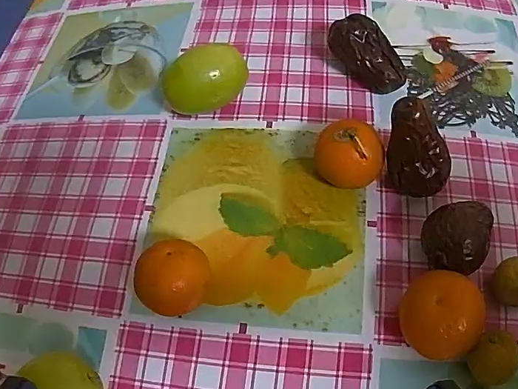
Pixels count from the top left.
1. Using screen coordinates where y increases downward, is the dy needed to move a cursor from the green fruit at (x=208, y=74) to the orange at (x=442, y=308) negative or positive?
positive
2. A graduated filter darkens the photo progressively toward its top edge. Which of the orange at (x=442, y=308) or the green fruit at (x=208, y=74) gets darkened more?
the green fruit
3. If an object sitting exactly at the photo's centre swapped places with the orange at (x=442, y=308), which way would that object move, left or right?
right
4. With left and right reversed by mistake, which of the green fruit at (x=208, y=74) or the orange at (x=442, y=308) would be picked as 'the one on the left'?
the orange
